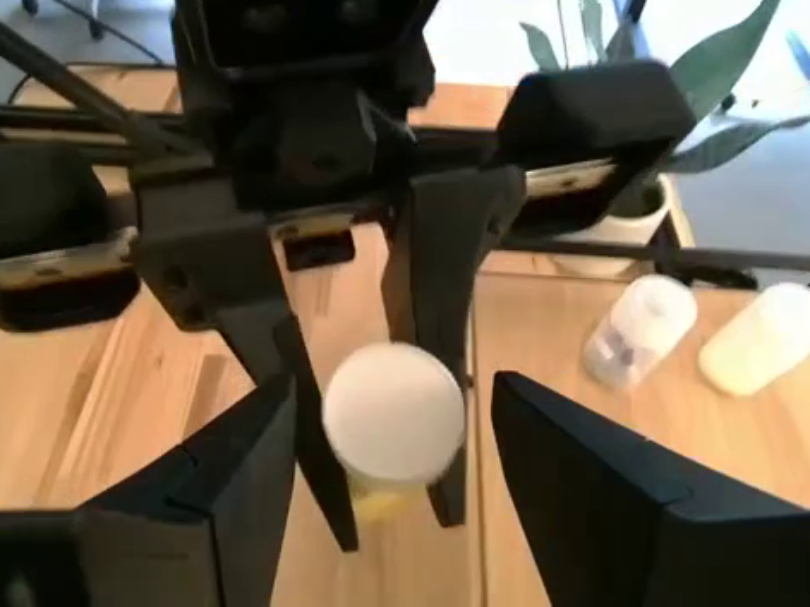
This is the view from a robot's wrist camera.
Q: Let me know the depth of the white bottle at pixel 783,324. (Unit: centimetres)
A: Estimated at 25.6 cm.
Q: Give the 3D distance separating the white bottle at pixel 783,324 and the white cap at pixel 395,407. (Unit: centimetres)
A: That's roughly 24.9 cm.
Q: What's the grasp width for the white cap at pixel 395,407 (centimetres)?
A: 2.6 cm
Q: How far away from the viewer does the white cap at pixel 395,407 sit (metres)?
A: 0.100 m.
